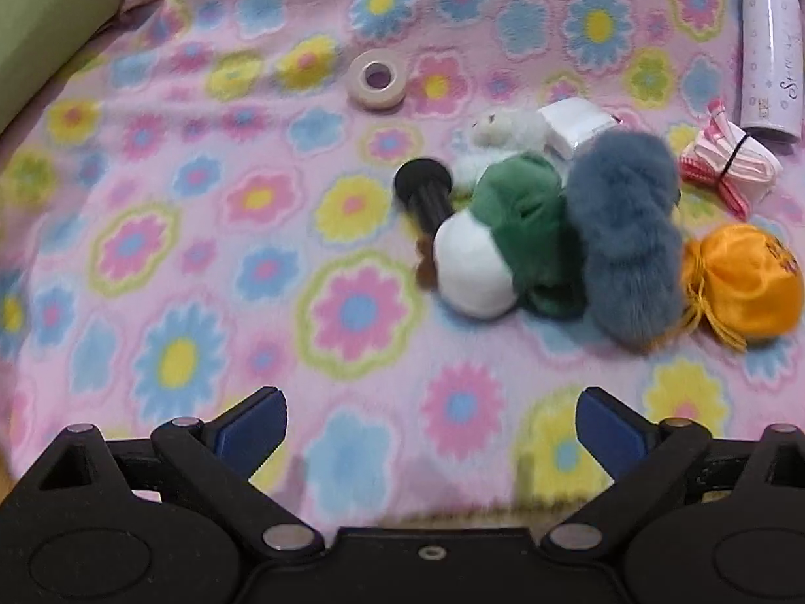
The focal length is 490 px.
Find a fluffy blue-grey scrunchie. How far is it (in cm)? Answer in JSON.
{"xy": [623, 233], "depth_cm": 19.7}
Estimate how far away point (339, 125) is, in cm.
37.5
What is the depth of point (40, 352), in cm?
24.7
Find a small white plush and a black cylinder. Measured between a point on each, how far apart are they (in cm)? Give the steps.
Small white plush: at (502, 135), depth ~ 31.0 cm
Black cylinder: at (427, 194), depth ~ 29.4 cm
Difference in the image plane ~ 6.5 cm
Depth difference = 31.0 - 29.4 = 1.6 cm
Total distance = sqrt(difference in the image plane**2 + depth difference**2) = sqrt(6.5**2 + 1.6**2) = 6.7 cm
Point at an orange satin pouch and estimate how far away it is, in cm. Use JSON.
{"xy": [747, 282], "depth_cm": 22.3}
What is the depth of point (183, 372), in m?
0.240
